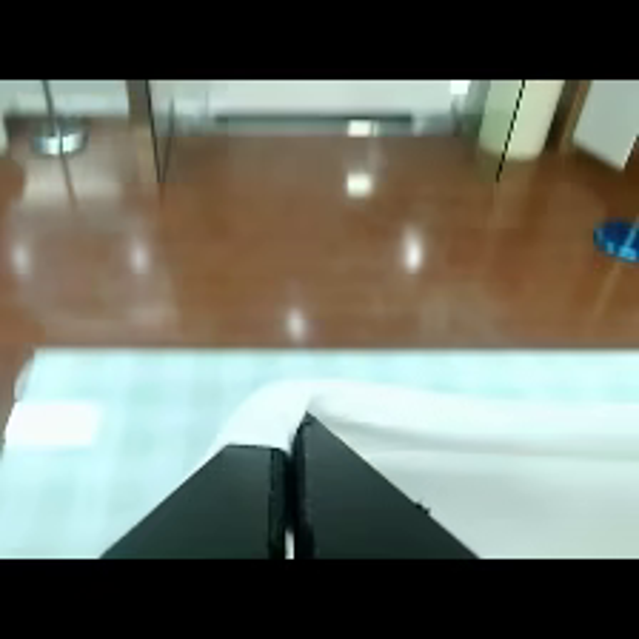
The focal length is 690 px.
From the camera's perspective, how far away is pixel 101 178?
120.5 cm

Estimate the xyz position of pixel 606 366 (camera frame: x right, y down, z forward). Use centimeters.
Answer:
(40.9, 4.8, 90.9)

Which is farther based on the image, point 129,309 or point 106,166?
point 106,166

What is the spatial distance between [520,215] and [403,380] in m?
0.45

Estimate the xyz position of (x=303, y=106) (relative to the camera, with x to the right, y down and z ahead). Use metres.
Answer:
(0.012, -0.460, 1.409)

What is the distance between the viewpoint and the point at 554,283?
1.02 meters

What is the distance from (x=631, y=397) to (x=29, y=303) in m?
0.82

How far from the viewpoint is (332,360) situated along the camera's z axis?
90.2 centimetres

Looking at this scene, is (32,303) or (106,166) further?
(106,166)

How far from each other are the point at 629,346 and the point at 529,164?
480 millimetres

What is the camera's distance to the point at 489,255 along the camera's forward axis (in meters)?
1.07

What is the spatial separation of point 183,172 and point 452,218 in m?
0.48

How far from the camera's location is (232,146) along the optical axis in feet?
4.26

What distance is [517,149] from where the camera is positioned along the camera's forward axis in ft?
4.34

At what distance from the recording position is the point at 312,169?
124.5cm

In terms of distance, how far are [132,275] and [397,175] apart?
0.52m

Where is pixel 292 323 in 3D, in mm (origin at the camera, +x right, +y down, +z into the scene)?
(-8, -9, 948)

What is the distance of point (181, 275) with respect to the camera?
3.333ft

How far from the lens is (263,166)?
4.100 ft

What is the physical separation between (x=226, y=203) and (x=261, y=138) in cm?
23.6
